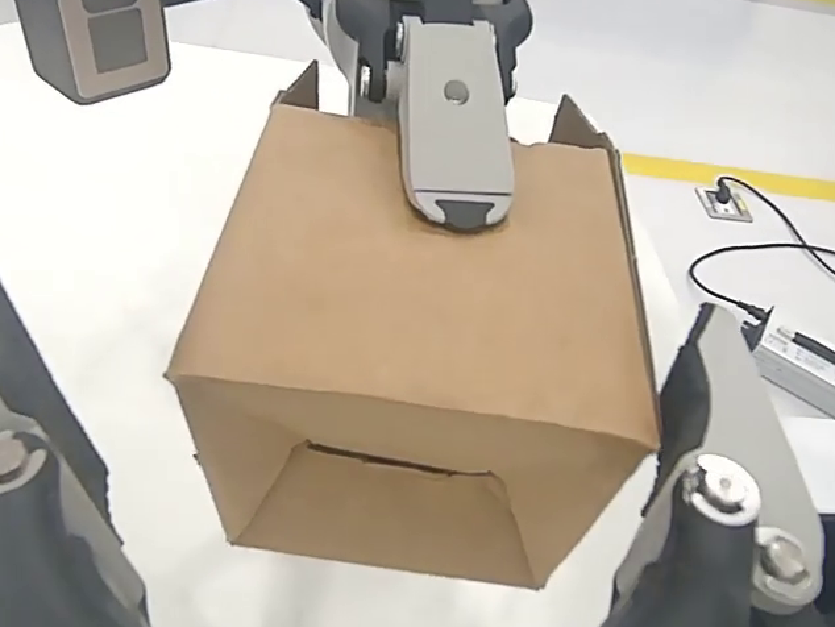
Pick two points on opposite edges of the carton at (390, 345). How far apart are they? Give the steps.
Actual span ≈ 8.0 cm
Edge pixels: (187, 320), (649, 378)
Span in the image = √((649 − 187)² + (378 − 320)²) = 466 px
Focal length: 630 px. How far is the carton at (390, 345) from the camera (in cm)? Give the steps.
Distance from the camera = focal length × actual span ÷ span in the image = 630 × 8.0 ÷ 466 = 10.8 cm
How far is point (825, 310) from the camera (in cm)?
138.8
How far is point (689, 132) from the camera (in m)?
1.866
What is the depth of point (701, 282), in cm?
141.4
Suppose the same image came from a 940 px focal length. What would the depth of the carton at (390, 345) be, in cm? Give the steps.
Distance from the camera = focal length × actual span ÷ span in the image = 940 × 8.0 ÷ 466 = 16.1 cm
